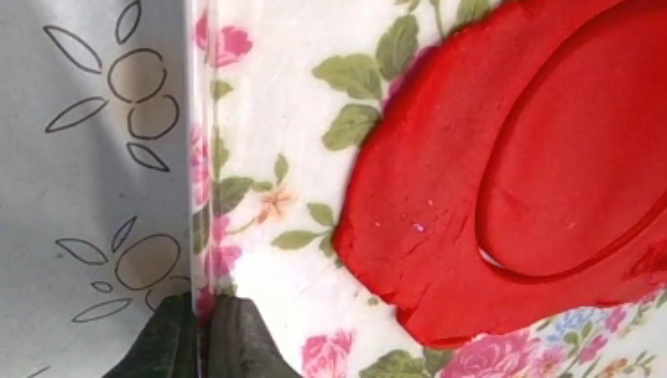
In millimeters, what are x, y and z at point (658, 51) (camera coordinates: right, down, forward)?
(66, -28, 169)

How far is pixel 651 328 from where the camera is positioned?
240 mm

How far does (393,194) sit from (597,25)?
0.051 metres

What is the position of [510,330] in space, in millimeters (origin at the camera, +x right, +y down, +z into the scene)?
(43, 35, 199)

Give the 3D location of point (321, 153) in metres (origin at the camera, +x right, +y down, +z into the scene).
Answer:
(-0.003, -0.006, 0.142)

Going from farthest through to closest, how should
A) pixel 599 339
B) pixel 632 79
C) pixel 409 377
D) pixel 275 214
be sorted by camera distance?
1. pixel 599 339
2. pixel 409 377
3. pixel 632 79
4. pixel 275 214

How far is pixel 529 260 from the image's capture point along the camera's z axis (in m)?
0.182

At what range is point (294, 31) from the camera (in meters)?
0.127

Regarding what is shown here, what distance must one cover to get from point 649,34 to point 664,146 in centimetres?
3.2

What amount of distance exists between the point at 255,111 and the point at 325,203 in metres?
0.027

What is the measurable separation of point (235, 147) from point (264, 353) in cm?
4.0

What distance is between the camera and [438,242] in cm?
16.4

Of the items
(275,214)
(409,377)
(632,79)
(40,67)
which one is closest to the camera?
(40,67)

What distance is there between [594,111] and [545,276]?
42mm

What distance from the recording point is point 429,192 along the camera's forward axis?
0.511 ft

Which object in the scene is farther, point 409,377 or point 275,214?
point 409,377

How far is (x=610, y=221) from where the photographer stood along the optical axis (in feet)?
0.628

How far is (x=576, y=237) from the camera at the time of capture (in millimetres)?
187

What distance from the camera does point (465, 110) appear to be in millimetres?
150

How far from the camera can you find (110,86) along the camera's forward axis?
11.8 centimetres

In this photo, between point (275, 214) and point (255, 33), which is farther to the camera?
point (275, 214)

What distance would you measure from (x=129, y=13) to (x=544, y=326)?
14.3 cm

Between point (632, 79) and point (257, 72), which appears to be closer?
point (257, 72)
